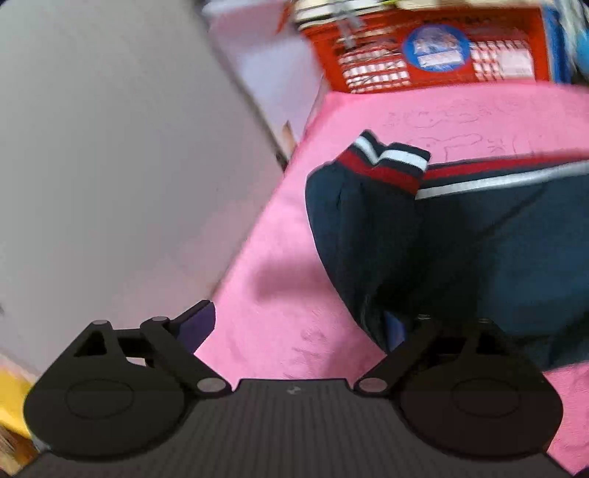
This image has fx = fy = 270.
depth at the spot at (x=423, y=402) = 4.9 cm
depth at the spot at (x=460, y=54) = 27.4 cm
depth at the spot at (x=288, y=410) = 5.1 cm
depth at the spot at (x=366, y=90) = 39.3 cm
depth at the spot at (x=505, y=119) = 22.7 cm
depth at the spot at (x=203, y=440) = 4.1 cm
